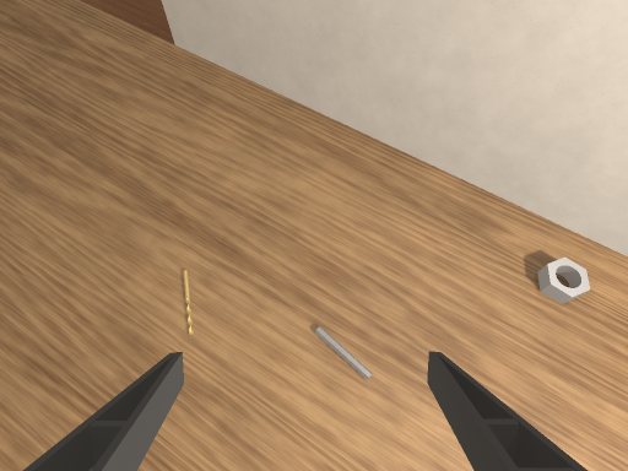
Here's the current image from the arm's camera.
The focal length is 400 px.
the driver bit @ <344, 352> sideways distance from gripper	Right: 0.035 m.
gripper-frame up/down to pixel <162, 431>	Down: 0.175 m.
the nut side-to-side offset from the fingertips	Right: 0.273 m.
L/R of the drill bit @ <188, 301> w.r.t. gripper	Left.
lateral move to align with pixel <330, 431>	Right: 0.020 m.
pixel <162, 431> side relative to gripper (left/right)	Left.
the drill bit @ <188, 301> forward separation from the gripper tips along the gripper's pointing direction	0.290 m.
